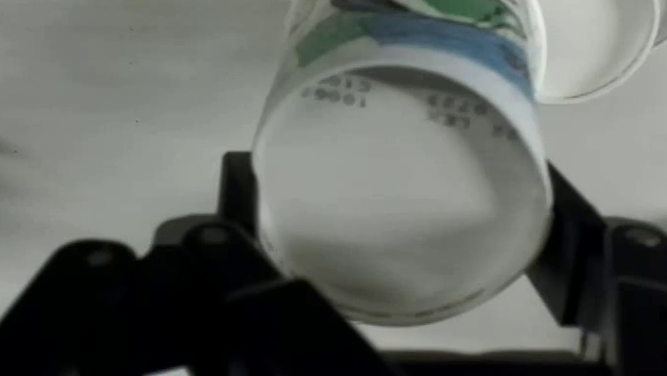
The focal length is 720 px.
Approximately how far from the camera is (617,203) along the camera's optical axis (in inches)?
20.71

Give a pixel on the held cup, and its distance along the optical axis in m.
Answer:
(400, 216), 0.157 m

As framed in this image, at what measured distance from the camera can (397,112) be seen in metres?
0.147

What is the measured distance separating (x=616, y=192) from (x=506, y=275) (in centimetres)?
39.8

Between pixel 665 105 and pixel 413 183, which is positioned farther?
pixel 665 105

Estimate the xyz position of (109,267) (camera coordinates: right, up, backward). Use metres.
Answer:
(-0.035, -0.012, -0.110)

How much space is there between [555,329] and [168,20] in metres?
0.376

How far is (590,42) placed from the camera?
262 mm

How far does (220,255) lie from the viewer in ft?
0.385

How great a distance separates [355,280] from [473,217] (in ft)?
0.097

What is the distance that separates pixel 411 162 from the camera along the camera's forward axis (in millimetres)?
152

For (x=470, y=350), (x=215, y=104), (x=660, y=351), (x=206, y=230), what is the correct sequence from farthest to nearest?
(x=470, y=350), (x=215, y=104), (x=206, y=230), (x=660, y=351)

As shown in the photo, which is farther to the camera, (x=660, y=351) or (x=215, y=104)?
(x=215, y=104)

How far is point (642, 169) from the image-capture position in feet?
1.680

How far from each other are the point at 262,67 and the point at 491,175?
37.9cm

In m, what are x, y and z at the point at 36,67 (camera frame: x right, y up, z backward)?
(-0.233, 0.094, -0.534)

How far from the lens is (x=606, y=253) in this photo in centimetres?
12.7

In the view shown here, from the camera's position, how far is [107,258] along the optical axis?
0.367 feet
